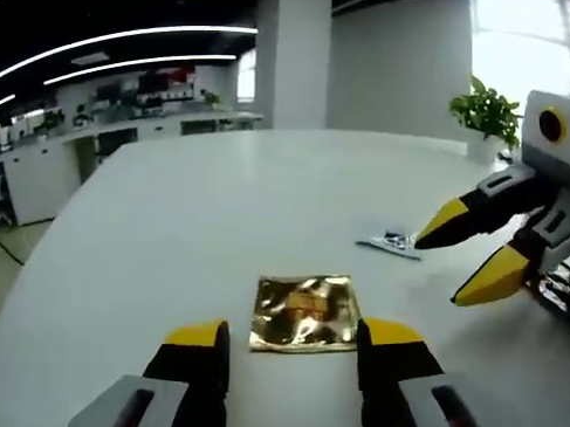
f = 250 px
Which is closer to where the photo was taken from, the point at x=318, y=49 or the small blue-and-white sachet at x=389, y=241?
small blue-and-white sachet at x=389, y=241
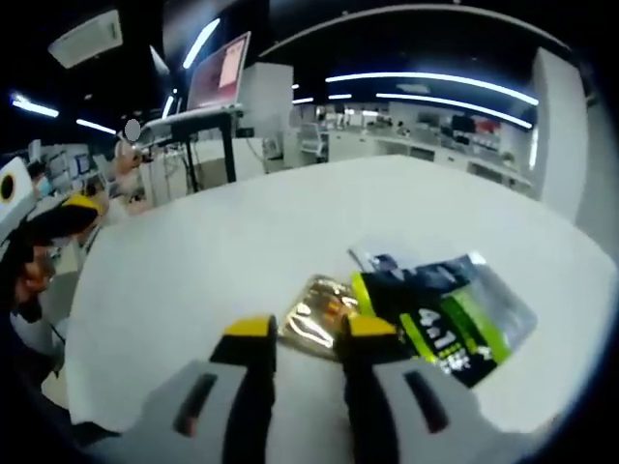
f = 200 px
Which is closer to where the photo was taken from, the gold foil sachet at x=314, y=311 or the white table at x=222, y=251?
gold foil sachet
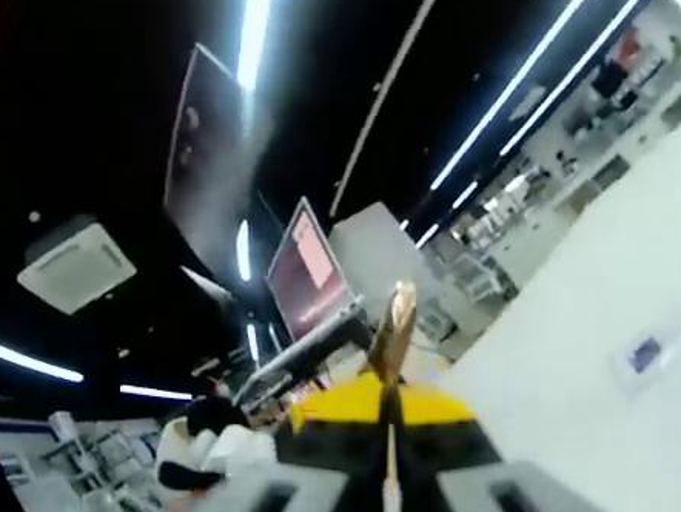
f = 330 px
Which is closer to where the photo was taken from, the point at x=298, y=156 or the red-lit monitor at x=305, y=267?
red-lit monitor at x=305, y=267
